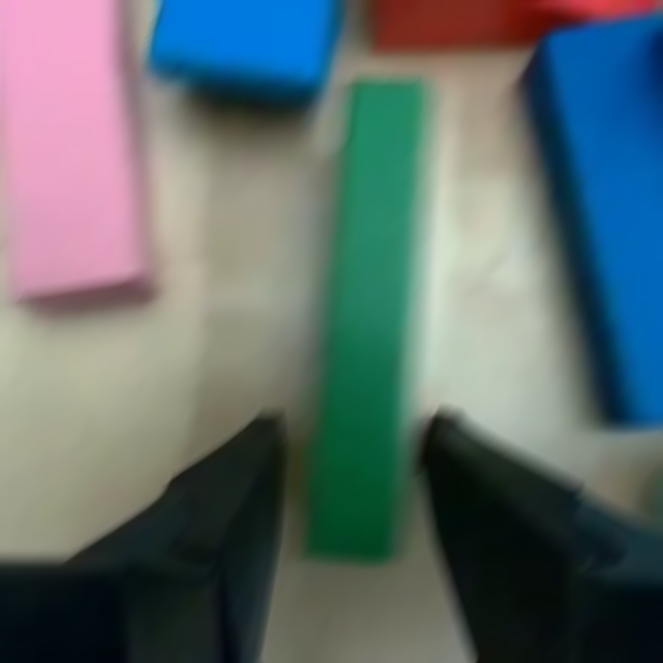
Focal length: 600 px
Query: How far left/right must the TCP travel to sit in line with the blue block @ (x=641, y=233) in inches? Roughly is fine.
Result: 2 in right
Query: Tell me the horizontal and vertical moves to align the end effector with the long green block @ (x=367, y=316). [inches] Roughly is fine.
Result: 0 in right, then 1 in up
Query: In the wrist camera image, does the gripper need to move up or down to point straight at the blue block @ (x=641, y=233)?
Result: up
